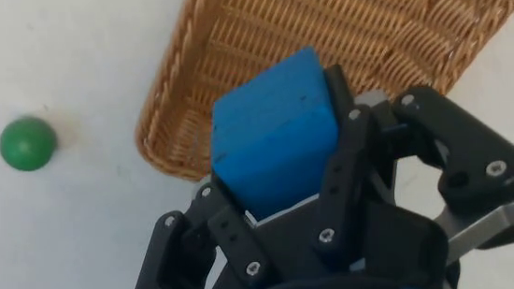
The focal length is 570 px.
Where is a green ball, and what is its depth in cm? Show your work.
Location: (28, 142)
Edge pixels: (7, 163), (48, 123)
Size in the image = sqrt((48 - 7)**2 + (163 - 123)**2) = 57 px
Real size ~ 4.7 cm
Distance from the camera = focal length * real size / size in the image = 570 * 4.7 / 57 = 47.0 cm
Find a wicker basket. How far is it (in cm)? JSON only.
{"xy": [355, 33], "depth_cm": 41.3}
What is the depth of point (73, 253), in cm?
60.0
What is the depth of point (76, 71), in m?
0.46
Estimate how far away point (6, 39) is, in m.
0.44
